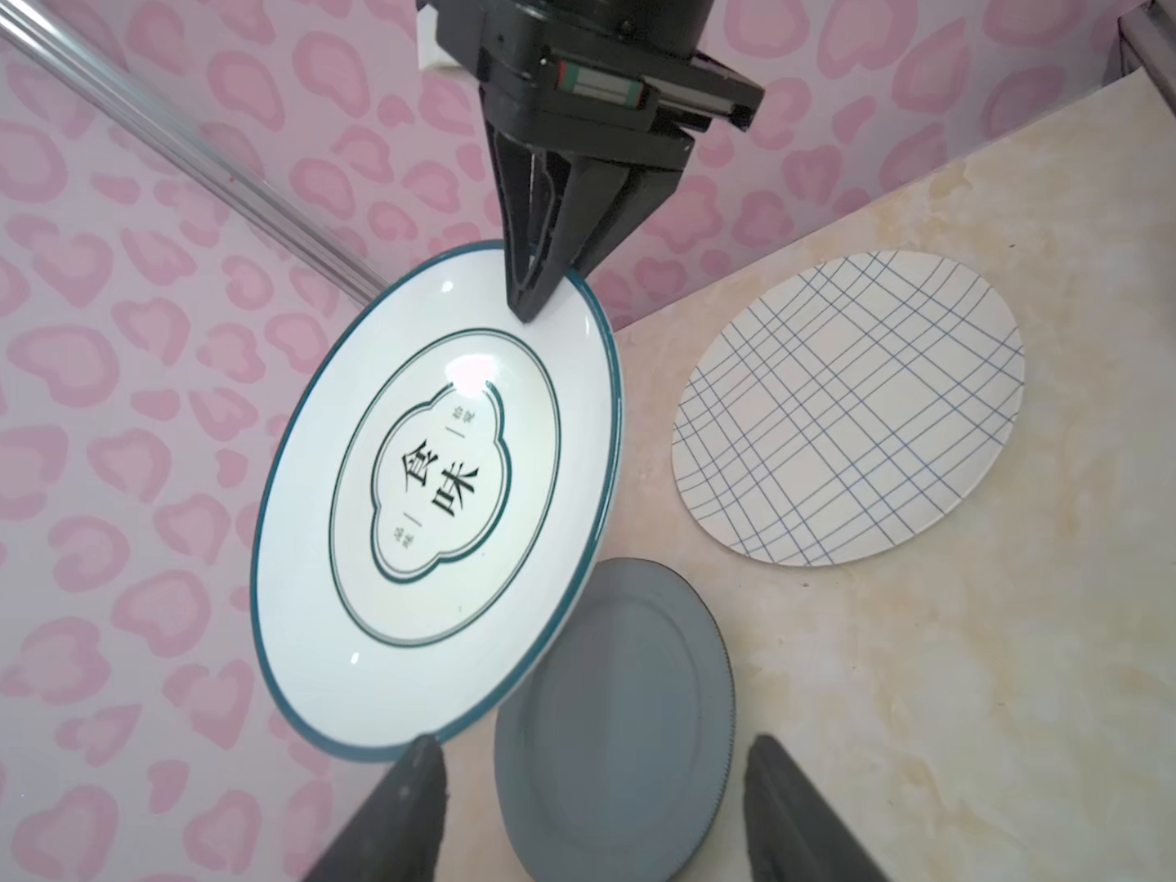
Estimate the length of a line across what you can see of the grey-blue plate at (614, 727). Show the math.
Physical size ~ 21.5 cm
Edge pixels: (531, 876), (711, 614)
Apparent size = sqrt((711 - 531)**2 + (876 - 614)**2) = 318 px
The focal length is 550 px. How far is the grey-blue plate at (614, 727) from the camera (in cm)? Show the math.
Distance from the camera = focal length * physical size / apparent size = 550 * 21.5 / 318 = 37.2 cm
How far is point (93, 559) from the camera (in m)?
0.47
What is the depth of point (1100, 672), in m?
0.26
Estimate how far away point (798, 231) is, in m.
0.59
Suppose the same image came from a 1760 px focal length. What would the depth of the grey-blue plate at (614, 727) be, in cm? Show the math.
Distance from the camera = focal length * physical size / apparent size = 1760 * 21.5 / 318 = 119.0 cm
